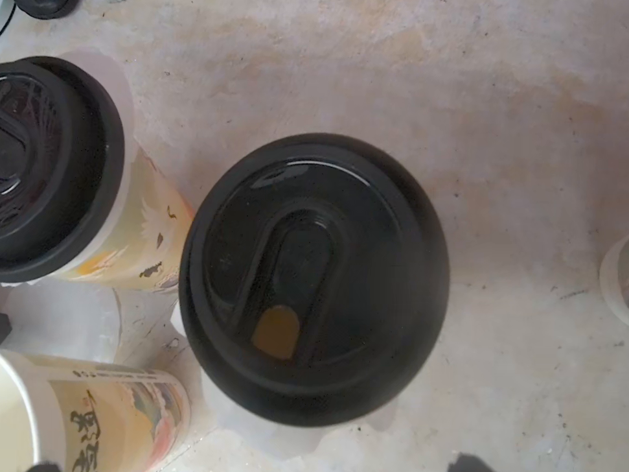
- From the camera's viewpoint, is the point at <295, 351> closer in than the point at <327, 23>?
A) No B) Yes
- B) Yes
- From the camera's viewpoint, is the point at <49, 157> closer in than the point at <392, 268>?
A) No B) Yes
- A) No
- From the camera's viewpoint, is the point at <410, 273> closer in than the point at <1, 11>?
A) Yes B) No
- A) Yes
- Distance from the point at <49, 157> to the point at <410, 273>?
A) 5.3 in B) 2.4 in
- A) 5.3 in
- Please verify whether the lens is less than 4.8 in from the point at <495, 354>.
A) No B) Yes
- A) No
